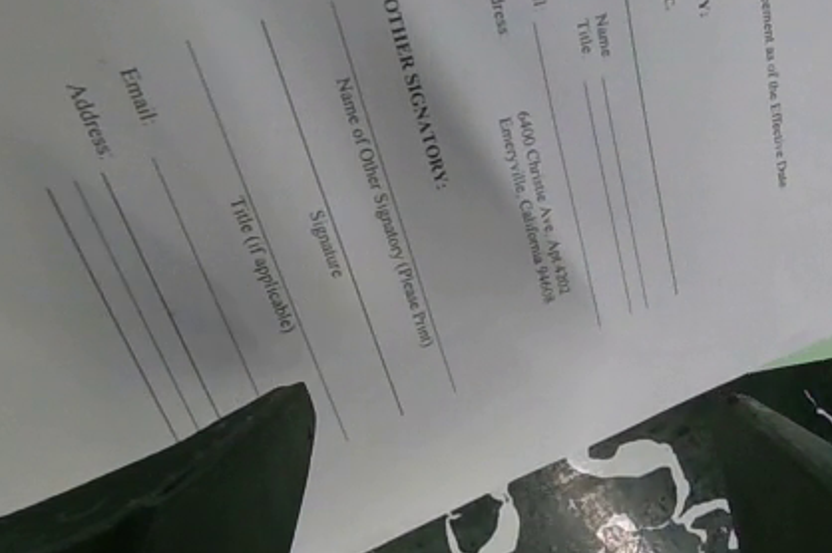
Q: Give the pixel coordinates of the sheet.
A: <486, 64>
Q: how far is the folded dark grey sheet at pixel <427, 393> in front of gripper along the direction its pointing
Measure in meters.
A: I can't tell, because I don't see any folded dark grey sheet.
